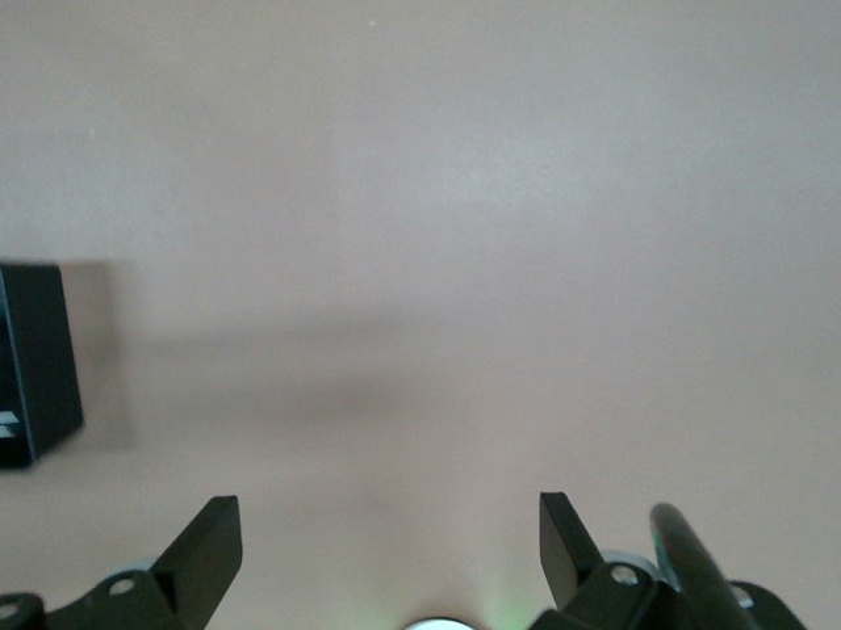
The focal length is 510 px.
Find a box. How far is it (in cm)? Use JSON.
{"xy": [32, 361], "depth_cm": 57.3}
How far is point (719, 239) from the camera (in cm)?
63.1
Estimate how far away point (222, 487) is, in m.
0.692
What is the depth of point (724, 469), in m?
0.682
